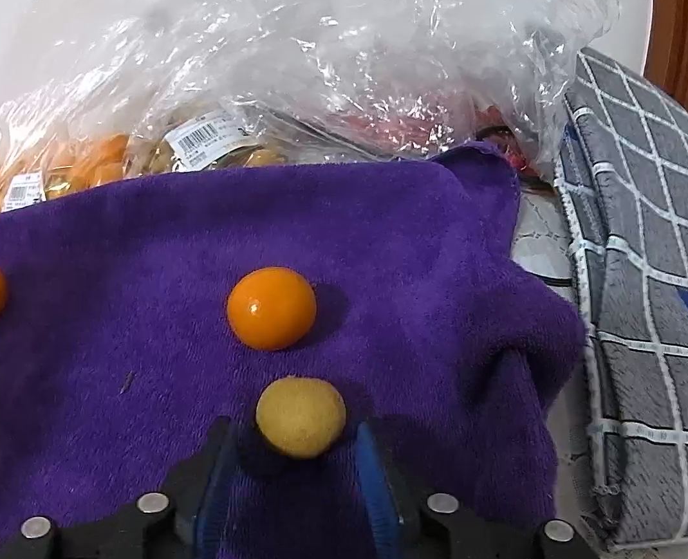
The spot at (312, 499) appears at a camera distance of 11.1 cm.
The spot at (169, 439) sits 12.4 cm from the camera.
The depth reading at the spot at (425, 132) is 21.5 cm.
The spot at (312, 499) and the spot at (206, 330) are 8.3 cm apart.
